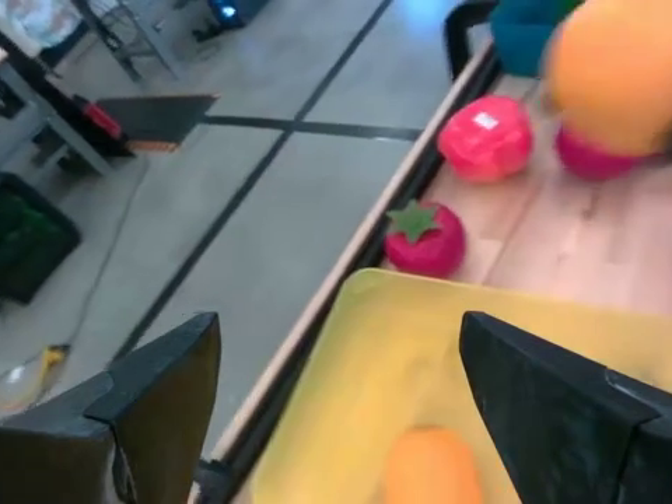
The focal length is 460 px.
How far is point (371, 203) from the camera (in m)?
1.65
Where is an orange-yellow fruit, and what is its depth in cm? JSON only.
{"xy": [429, 468], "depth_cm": 26.6}
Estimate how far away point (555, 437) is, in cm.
7.2
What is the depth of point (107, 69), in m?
3.86
